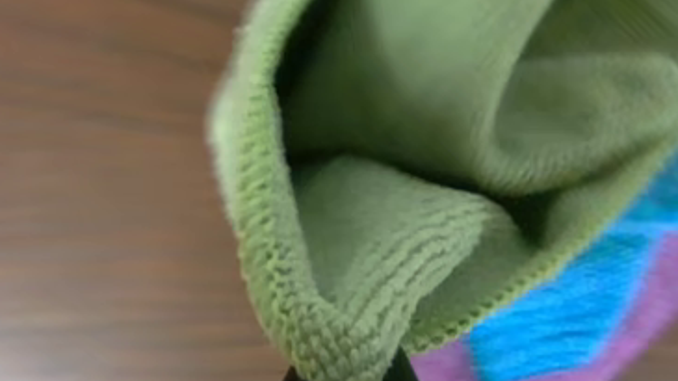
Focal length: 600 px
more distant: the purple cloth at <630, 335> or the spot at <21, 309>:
purple cloth at <630, 335>
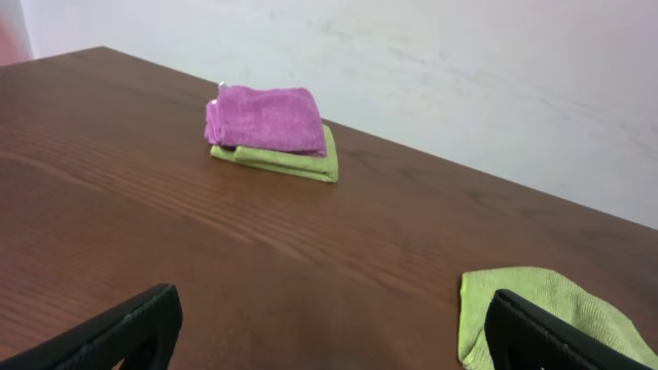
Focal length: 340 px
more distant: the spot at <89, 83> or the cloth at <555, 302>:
spot at <89, 83>
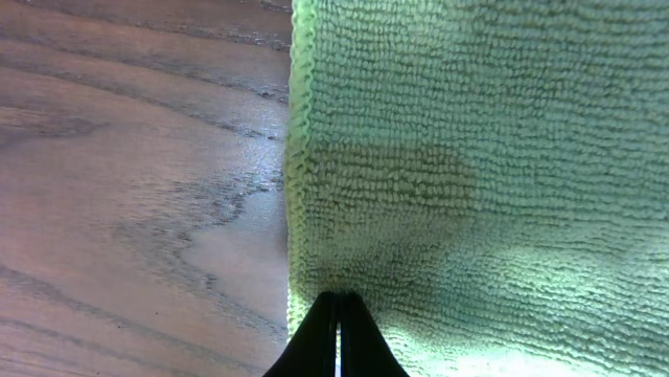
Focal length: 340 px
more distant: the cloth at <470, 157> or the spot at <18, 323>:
spot at <18, 323>
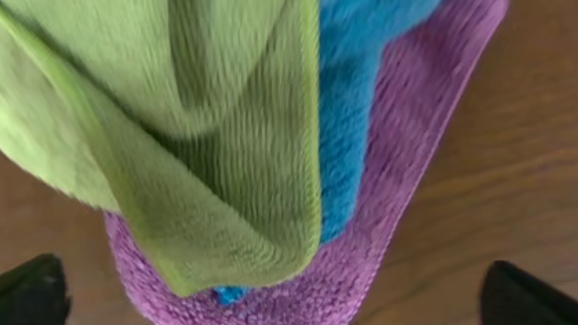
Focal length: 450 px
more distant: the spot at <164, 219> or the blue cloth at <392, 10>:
blue cloth at <392, 10>
